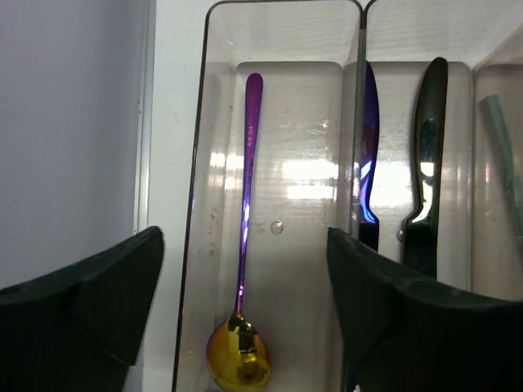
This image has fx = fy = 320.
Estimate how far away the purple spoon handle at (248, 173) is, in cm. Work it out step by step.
True span ~ 15.9 cm
Edge pixels: (239, 314), (255, 73)
Span in pixels = sqrt((255 - 239)**2 + (314 - 73)**2) = 242 px
Distance = focal length * true span / span in pixels = 320 * 15.9 / 242 = 21.0 cm
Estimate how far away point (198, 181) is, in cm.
17.1
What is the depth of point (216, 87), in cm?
20.1
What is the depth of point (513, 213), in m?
0.189
